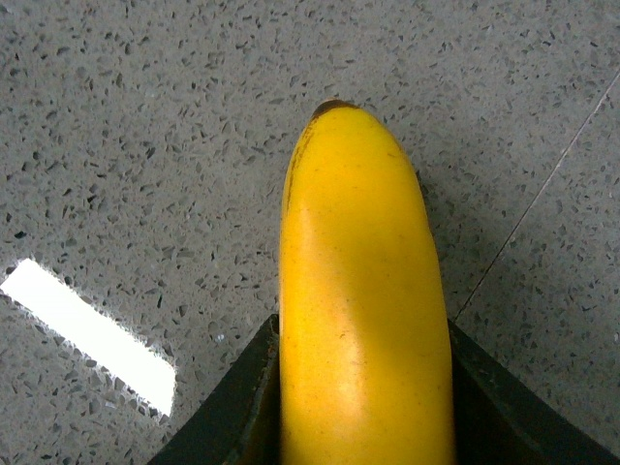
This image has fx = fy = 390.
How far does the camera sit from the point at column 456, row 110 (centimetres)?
about 12.4 cm
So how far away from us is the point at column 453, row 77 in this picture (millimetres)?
about 126 mm
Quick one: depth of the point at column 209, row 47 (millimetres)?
about 118 mm
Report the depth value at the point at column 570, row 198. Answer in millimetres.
about 125 mm
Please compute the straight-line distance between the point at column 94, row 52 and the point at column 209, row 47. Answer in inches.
about 1.3 in
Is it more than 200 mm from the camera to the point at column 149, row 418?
no
